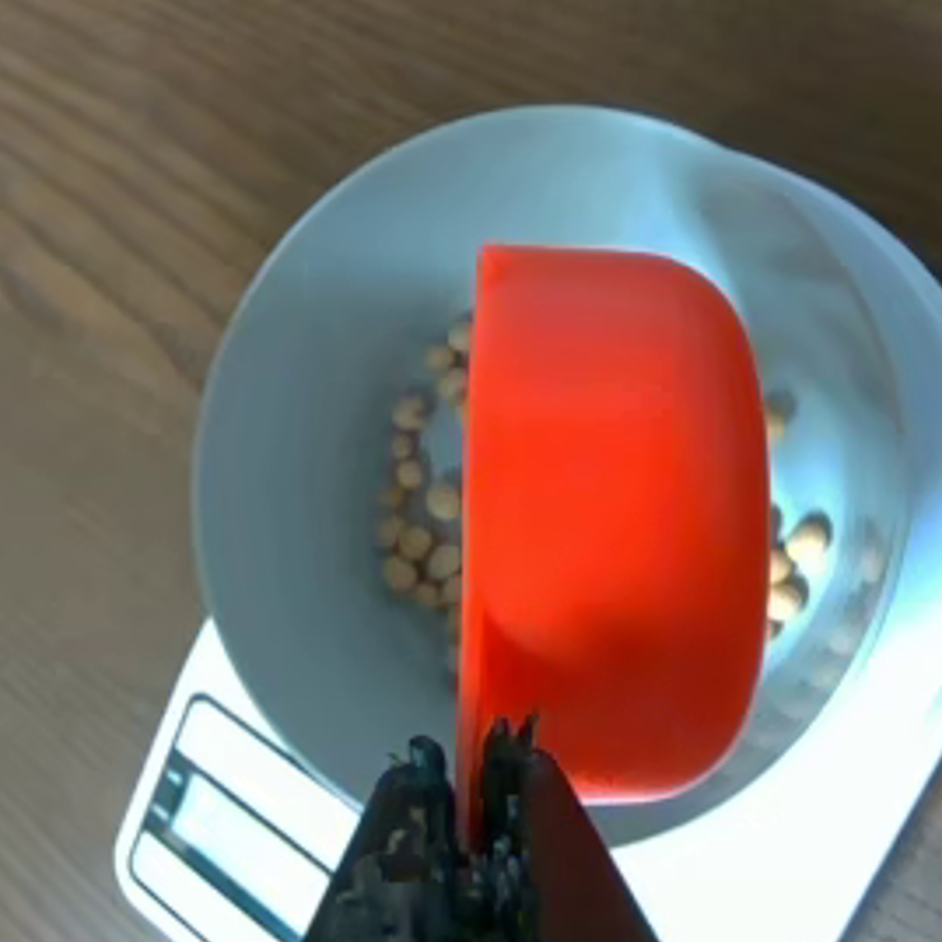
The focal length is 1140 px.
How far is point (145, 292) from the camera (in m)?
0.32
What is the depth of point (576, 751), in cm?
10.8
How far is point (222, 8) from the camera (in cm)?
32.2
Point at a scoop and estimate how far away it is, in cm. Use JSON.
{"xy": [614, 435], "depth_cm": 10.9}
